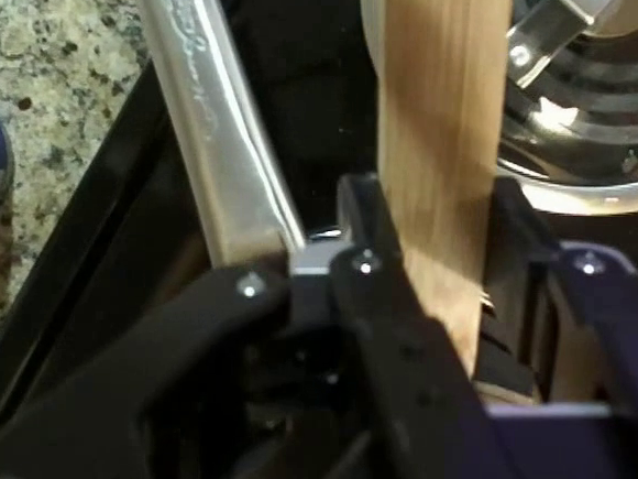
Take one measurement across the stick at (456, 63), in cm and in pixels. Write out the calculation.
Actual size ≈ 2.2 cm
Edges: (383, 60), (505, 65)
Apparent size = √((505 − 383)² + (65 − 60)²) = 122 px
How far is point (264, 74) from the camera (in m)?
0.33
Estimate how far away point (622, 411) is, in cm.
9.8
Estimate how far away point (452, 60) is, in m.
0.14
